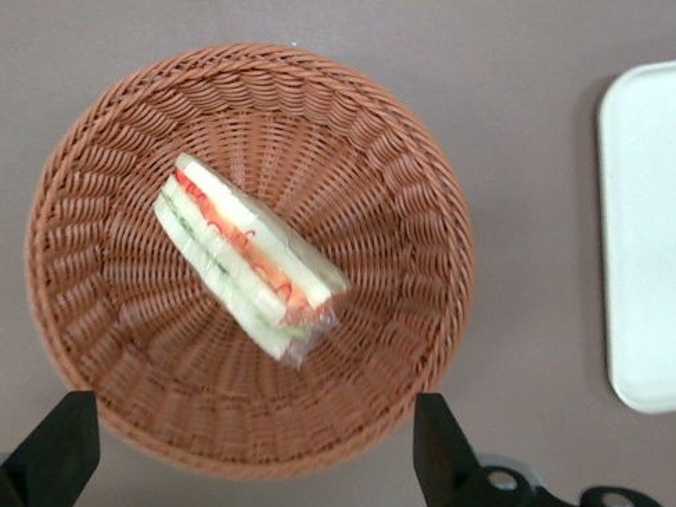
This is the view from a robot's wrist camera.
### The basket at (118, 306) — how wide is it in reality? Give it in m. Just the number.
0.289

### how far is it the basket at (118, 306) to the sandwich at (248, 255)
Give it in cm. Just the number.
14.9

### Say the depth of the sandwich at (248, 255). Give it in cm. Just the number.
30.3

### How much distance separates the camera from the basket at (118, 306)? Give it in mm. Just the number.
399

